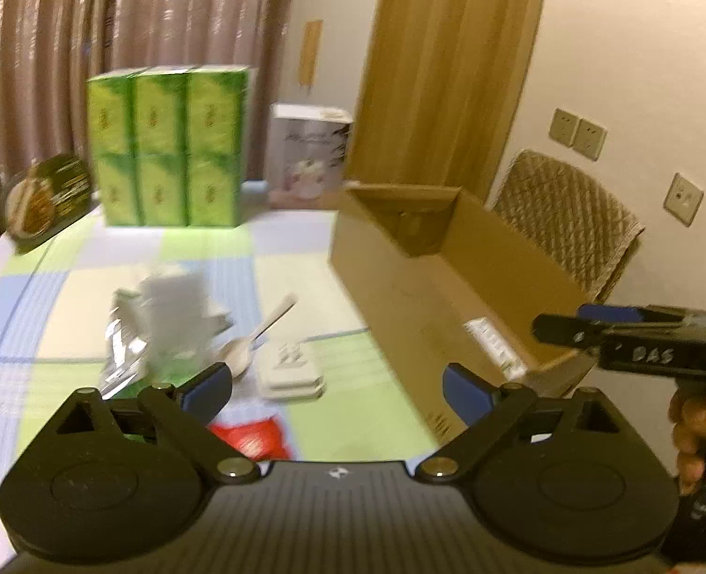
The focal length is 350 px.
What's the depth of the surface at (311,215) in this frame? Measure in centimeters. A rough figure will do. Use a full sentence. Along the camera's viewing axis, the surface at (311,215) is 63 centimeters out.
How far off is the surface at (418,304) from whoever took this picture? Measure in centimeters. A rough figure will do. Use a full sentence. The z-distance from the camera to the surface at (418,304) is 31 centimeters.
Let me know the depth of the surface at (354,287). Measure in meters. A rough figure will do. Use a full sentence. The surface at (354,287) sits 0.44 meters from the camera.
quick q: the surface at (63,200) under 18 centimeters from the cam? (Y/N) N.
